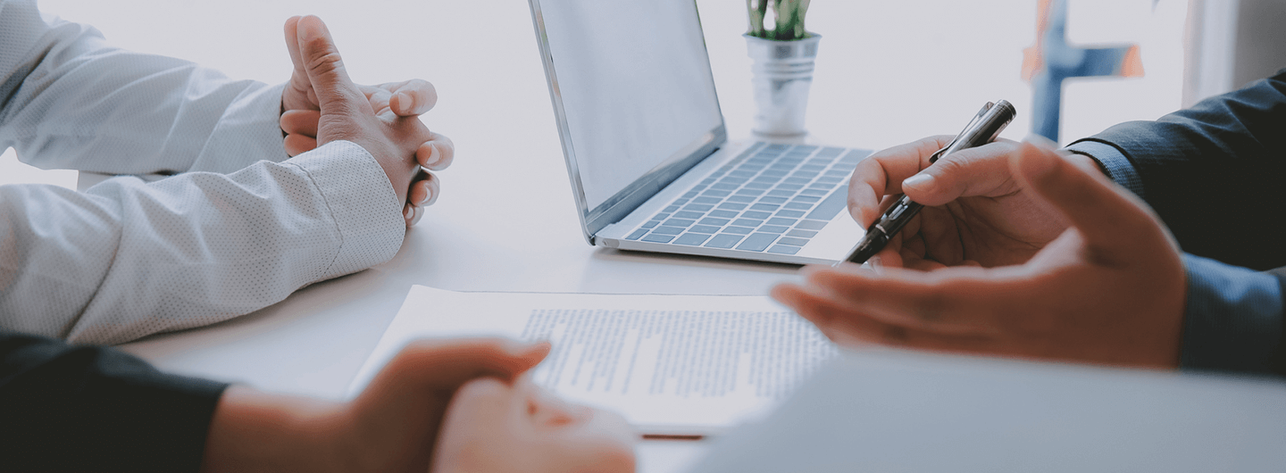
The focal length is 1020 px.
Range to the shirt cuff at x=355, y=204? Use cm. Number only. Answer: 64.5
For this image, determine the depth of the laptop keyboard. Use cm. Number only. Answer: 76.0
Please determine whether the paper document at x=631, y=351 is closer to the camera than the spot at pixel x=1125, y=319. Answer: no
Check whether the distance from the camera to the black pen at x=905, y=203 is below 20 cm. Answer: no
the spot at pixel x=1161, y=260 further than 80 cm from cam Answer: no
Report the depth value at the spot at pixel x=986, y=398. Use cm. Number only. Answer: 29.7
